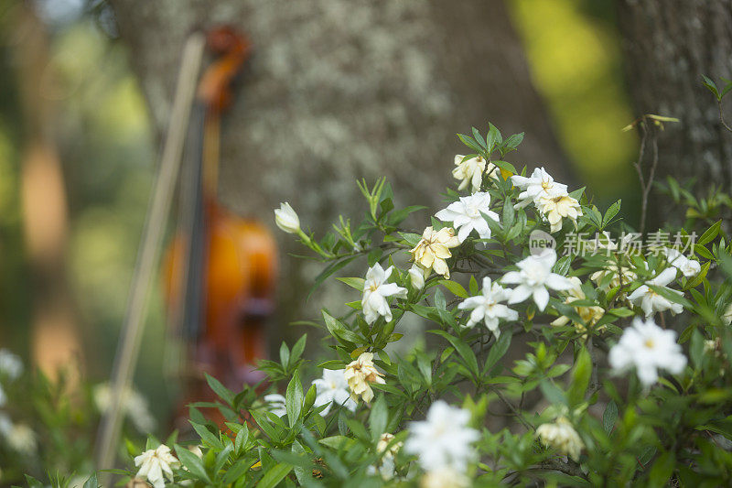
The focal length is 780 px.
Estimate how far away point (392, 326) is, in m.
0.597
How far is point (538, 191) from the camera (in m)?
0.595
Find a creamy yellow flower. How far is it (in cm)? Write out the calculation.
Position in the image: (581, 309)
Edges: (570, 277), (586, 330)
Apparent size = √((586 − 570)² + (330 − 277)²) = 55 px
True size ≈ 4.1 cm
Depth = focal length × true size / apparent size = 780 × 4.1 / 55 = 58.1 cm
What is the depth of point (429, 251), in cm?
59.1
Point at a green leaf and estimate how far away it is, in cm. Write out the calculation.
Position in the image: (294, 398)
Edges: (292, 426), (296, 370)
Apparent size = √((296 − 292)² + (426 − 370)²) = 56 px
True size ≈ 4.3 cm
Depth = focal length × true size / apparent size = 780 × 4.3 / 56 = 59.9 cm
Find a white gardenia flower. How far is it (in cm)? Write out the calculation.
Position in the image: (647, 352)
Edges: (611, 348), (685, 356)
Apparent size = √((685 − 611)² + (356 − 348)²) = 74 px
True size ≈ 4.6 cm
Depth = focal length × true size / apparent size = 780 × 4.6 / 74 = 48.5 cm
